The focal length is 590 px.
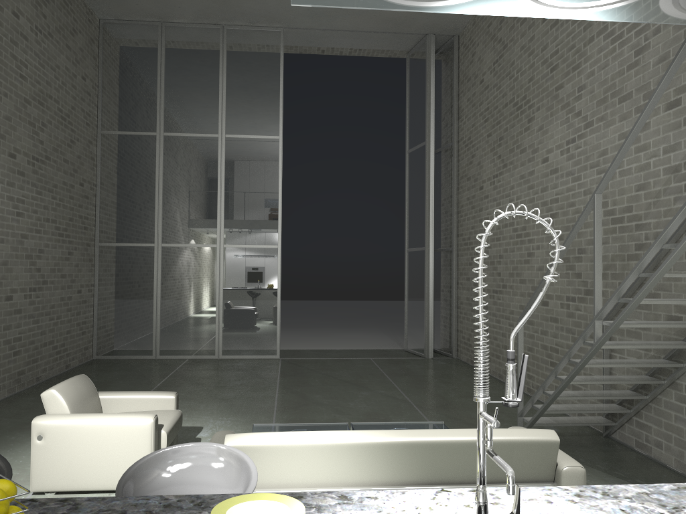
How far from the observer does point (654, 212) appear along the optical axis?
5.07 metres

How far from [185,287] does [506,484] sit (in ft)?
32.5

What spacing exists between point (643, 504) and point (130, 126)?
34.4ft

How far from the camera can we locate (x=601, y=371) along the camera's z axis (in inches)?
232

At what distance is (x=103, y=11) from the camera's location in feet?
33.5

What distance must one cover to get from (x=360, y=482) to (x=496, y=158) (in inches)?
268

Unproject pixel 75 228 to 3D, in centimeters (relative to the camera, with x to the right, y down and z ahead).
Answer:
(-426, -45, 946)

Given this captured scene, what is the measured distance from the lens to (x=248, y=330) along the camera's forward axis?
10600 millimetres

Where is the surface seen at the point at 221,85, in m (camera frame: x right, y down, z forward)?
(-2.18, -3.08, 10.65)

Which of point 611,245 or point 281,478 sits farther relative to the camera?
point 611,245

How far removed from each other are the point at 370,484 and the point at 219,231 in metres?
7.95

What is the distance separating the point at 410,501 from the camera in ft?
4.99

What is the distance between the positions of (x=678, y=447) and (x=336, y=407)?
3.49 meters

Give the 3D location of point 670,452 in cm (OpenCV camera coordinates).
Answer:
(266, 158, 481)

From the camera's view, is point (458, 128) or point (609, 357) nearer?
point (609, 357)

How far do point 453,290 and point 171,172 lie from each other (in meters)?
5.51

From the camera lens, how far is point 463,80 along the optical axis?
35.2ft

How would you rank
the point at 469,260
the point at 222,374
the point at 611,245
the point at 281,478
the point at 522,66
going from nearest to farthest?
the point at 281,478 < the point at 611,245 < the point at 522,66 < the point at 222,374 < the point at 469,260

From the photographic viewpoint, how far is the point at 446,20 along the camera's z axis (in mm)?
10423

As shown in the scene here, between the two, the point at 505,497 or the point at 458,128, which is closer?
the point at 505,497

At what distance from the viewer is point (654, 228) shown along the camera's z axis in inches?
200

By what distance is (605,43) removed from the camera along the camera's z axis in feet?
19.4

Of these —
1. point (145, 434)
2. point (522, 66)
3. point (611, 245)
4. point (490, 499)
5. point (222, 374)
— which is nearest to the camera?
point (490, 499)
